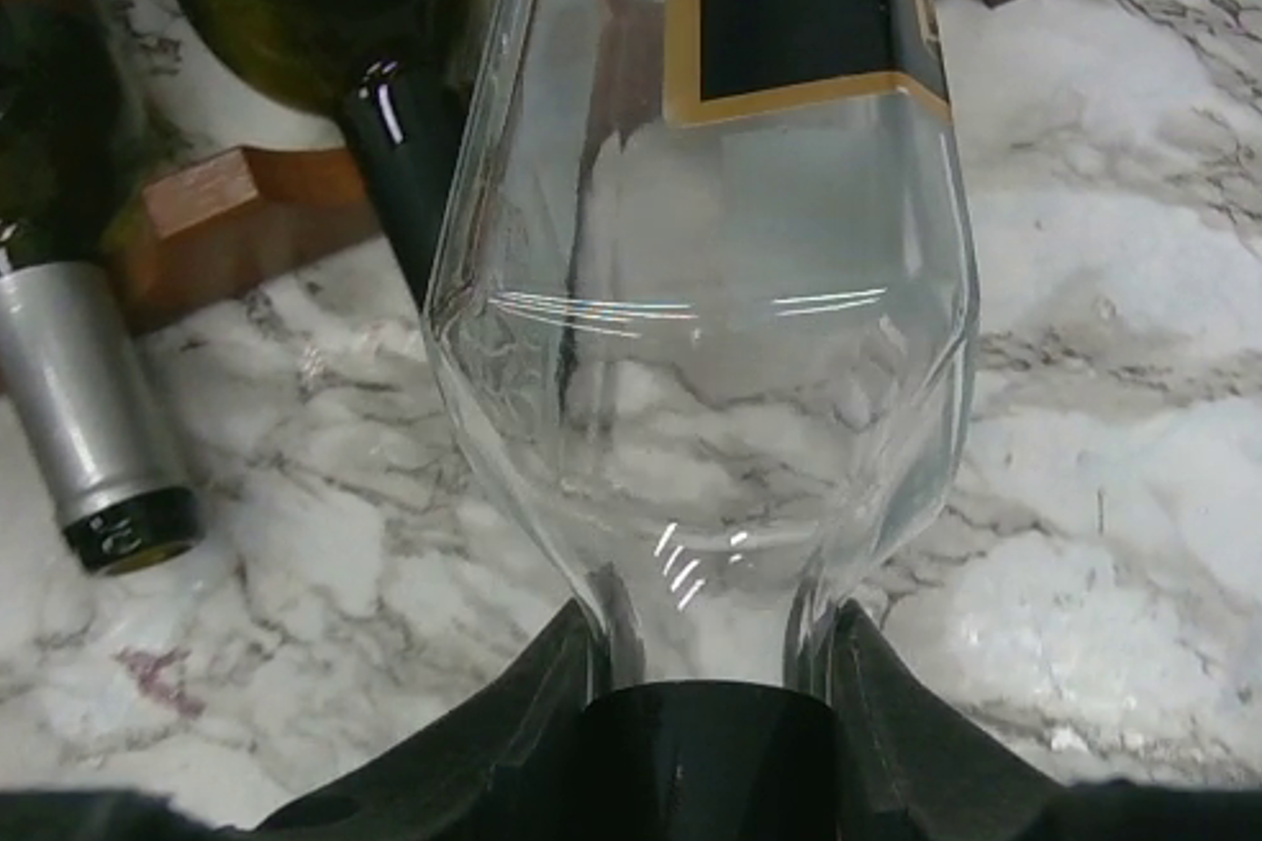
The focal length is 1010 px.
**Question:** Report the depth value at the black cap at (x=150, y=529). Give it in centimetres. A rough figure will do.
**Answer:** 23 cm

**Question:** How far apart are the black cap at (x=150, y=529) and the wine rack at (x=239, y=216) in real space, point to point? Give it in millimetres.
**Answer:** 76 mm

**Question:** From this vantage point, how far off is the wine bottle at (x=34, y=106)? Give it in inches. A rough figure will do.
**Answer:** 9 in

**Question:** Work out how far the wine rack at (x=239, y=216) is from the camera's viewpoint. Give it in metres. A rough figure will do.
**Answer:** 0.23 m

